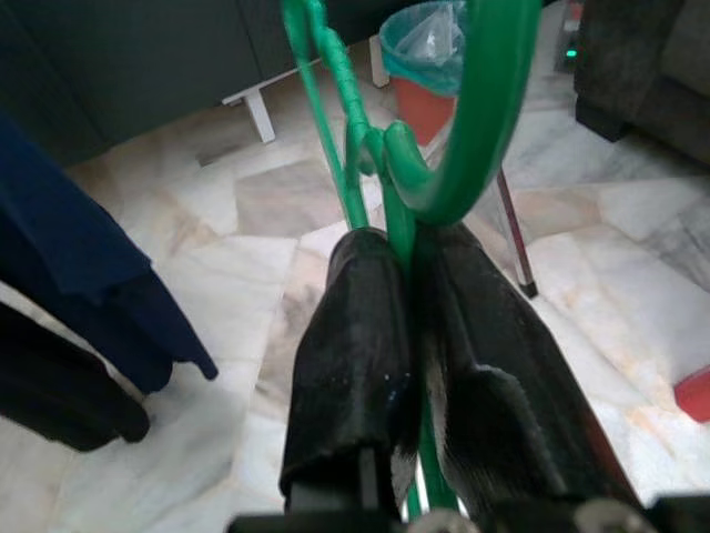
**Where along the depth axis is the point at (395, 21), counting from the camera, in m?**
About 1.077 m.

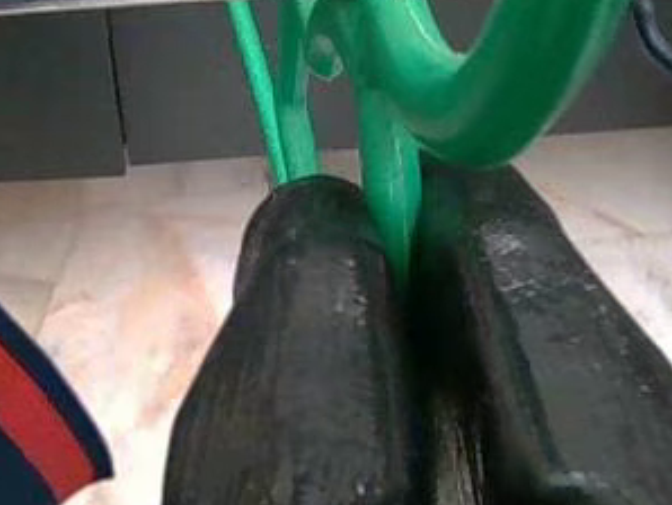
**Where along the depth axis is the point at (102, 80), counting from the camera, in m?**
About 0.741 m.

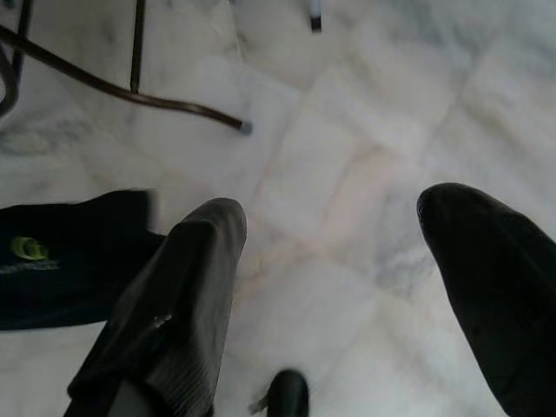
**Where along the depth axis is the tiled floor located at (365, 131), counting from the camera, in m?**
About 0.733 m.

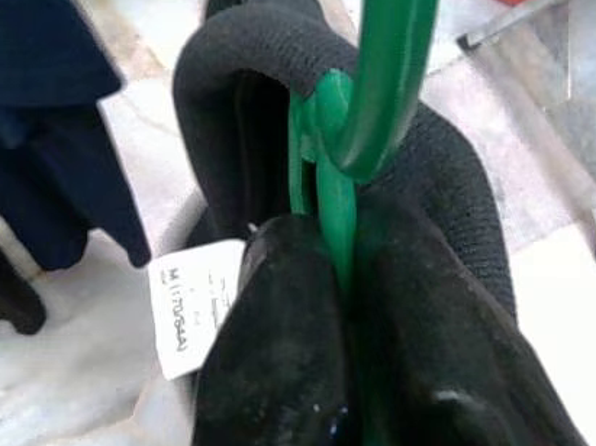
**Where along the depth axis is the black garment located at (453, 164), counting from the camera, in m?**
About 0.115 m.

